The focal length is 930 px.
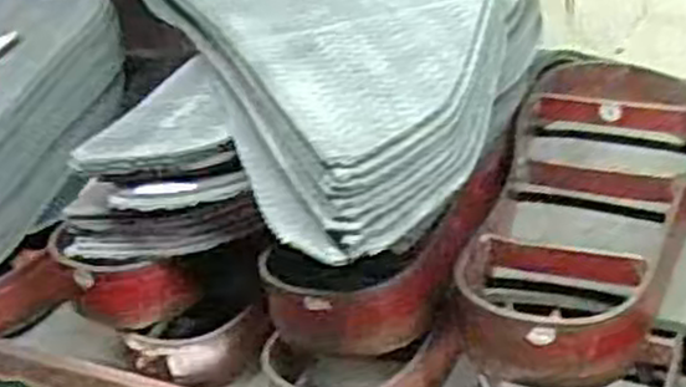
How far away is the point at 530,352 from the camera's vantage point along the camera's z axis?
1.333ft

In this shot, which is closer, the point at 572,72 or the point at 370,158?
the point at 370,158

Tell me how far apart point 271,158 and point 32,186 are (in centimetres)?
25.9

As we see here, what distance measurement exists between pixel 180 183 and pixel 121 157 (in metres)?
0.031

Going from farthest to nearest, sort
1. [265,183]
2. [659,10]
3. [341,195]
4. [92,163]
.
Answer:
1. [659,10]
2. [92,163]
3. [265,183]
4. [341,195]

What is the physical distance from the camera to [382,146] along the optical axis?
0.366m

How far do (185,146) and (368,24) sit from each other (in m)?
0.105

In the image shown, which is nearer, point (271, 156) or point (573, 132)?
point (271, 156)

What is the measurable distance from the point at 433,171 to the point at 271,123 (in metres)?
0.075

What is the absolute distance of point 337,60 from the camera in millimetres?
418

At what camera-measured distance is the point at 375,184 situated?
1.200ft

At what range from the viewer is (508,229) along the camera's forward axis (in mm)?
539

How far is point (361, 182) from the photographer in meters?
0.361

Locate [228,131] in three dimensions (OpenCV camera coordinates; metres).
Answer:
(-0.054, -0.029, 0.440)

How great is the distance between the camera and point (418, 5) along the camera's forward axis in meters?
0.453

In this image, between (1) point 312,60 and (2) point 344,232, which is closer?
(2) point 344,232

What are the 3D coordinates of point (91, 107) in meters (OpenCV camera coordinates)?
(-0.177, -0.060, 0.656)

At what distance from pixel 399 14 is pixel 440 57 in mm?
47

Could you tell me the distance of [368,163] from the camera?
1.187ft

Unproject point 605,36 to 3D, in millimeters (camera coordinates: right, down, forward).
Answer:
(442, -263, 1548)

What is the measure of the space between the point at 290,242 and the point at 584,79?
0.317 m

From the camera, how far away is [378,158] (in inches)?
14.39

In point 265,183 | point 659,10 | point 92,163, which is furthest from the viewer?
point 659,10
